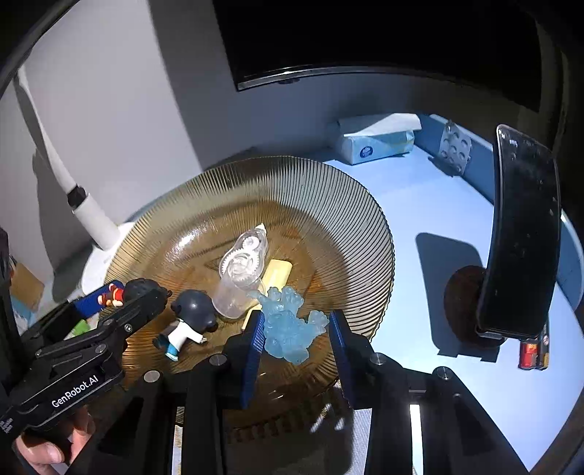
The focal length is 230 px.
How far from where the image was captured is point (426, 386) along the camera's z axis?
6.2 cm

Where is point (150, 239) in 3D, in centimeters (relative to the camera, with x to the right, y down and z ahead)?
(-16.9, -2.2, 22.7)

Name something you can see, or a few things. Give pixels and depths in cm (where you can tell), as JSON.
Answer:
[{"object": "translucent blue toy", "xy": [290, 329], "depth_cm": 12.4}, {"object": "stand", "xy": [518, 234]}]

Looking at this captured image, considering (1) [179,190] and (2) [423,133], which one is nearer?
(1) [179,190]

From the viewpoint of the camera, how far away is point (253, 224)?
10.67 inches

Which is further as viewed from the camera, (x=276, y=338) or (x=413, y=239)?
(x=413, y=239)

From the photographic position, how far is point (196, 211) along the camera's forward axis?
0.260 meters

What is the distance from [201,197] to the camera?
0.258 metres

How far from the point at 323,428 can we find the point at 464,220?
0.288 m

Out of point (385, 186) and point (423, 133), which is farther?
point (423, 133)

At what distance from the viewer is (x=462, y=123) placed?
40.2 cm

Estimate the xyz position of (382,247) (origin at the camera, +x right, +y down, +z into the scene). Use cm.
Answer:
(6.2, -0.8, 15.1)

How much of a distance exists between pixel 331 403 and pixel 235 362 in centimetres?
11.1

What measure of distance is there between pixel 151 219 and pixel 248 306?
159 millimetres

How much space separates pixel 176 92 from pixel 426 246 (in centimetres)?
40.0

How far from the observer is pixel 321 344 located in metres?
0.170

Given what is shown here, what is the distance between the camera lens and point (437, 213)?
0.248 m

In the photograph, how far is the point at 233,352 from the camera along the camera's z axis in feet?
0.274
